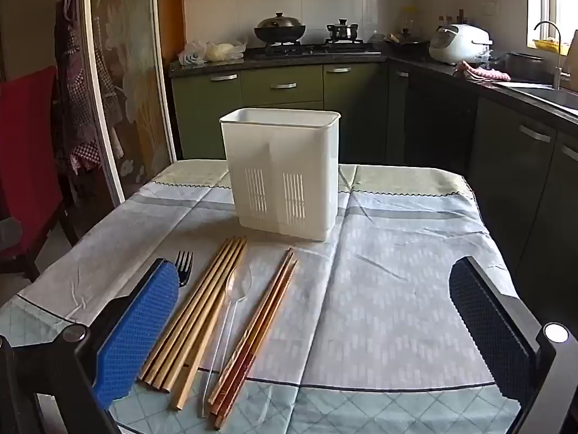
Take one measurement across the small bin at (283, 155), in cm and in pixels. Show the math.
Actual span ≈ 16.4 cm
Opposite edges: (277, 232), (280, 109)
Span in the image = √((280 − 277)² + (232 − 109)²) = 123 px
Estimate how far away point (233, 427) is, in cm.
20.3
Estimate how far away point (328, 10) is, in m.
2.21
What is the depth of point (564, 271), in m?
0.70
